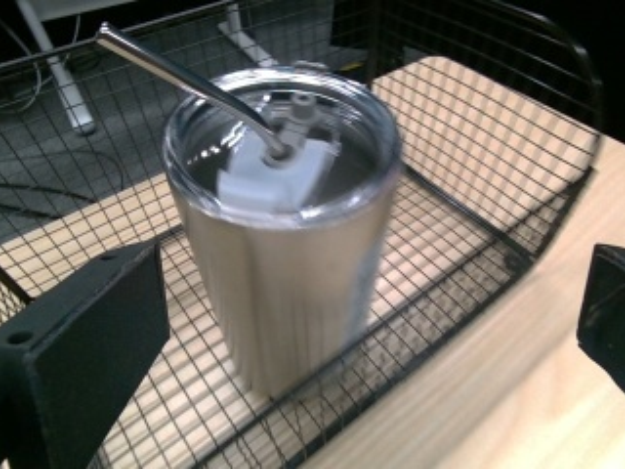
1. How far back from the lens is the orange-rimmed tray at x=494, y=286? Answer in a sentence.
I don't see the orange-rimmed tray anywhere in the frame.
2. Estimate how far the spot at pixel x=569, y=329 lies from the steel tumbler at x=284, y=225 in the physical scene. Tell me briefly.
About 25.1 cm.
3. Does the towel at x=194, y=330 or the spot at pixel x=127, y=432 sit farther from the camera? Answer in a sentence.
This photo doesn't show any towel.
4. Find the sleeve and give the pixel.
This image doesn't seem to have a sleeve in it.
